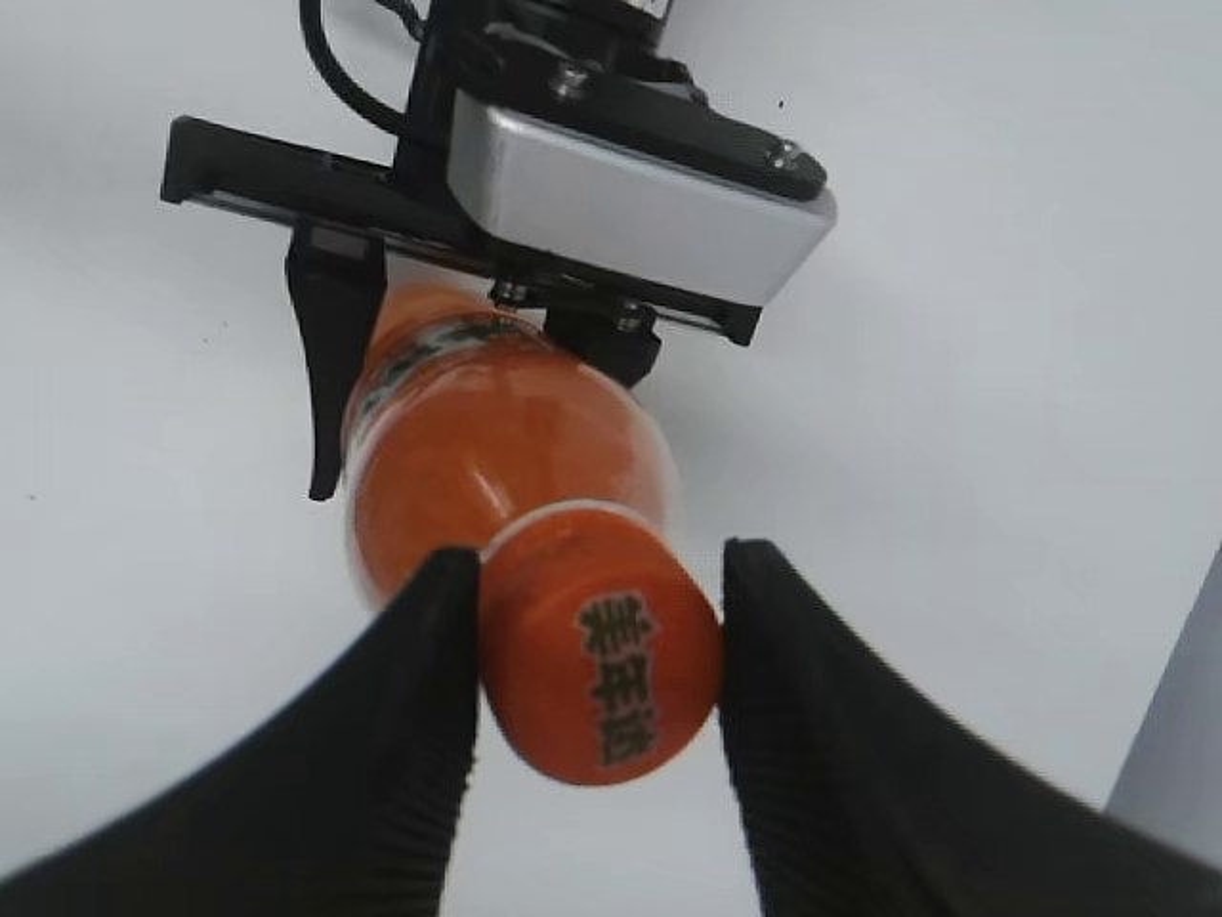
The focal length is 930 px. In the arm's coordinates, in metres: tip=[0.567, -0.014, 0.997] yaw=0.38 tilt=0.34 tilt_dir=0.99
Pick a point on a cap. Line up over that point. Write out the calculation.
Cap: at (602, 677)
Going straight down, the gripper lands at: (606, 621)
Gap right in the image ≈ -0.004 m
Gap up in the image ≈ -0.002 m
Image right, in the arm's axes = (cos(yaw), sin(yaw)) = (cos(0.38), sin(0.38)) = (0.929, 0.371)
Image up, in the arm's axes = (-sin(yaw), cos(yaw)) = (-0.371, 0.929)
Move = gap right × image right + gap up × image up = -0.004 × (0.929, 0.371) + (-0.002) × (-0.371, 0.929) = (-0.003, -0.003) m
Goal = tip + move = (0.567, -0.014) + (-0.003, -0.003) = (0.564, -0.017) m
Distance to move = √((-0.003)² + (-0.003)²) = 0.004 m
Lined up before the move (within 0.02 m)? 0.004 < 0.02, so yes
